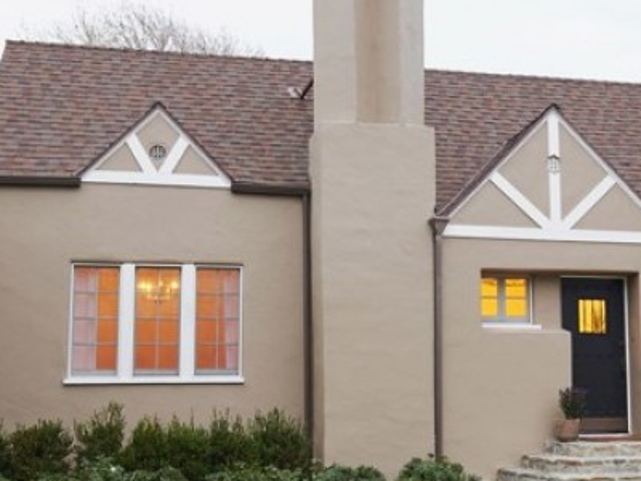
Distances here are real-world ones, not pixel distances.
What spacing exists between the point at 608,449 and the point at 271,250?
17.3 ft

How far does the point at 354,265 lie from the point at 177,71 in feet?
16.4

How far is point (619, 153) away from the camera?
15261 millimetres

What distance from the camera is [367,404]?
12234 millimetres

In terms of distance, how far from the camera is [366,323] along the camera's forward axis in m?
12.4

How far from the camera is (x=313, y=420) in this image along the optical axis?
12.8 metres

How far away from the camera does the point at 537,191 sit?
13289 mm

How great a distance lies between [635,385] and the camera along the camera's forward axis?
13.2 meters

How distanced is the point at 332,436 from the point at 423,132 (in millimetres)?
4307

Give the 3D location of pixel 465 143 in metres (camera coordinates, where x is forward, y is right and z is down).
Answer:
(14.80, 2.27, -1.52)

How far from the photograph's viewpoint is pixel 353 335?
40.6 ft

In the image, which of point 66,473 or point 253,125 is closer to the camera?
point 66,473

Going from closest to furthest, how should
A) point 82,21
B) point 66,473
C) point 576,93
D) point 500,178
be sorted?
point 66,473, point 500,178, point 576,93, point 82,21

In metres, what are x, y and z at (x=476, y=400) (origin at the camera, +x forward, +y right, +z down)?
(12.58, 2.11, 2.15)

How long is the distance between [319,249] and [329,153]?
129 centimetres

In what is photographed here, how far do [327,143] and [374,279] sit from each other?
6.35 feet

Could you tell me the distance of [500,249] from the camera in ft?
42.8

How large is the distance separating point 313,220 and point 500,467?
424 centimetres

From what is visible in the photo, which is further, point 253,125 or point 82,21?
point 82,21

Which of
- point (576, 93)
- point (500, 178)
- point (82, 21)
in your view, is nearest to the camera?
point (500, 178)

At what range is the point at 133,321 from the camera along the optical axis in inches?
506

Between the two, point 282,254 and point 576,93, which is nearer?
point 282,254

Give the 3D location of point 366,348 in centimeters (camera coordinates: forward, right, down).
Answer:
(1238, 60, 142)
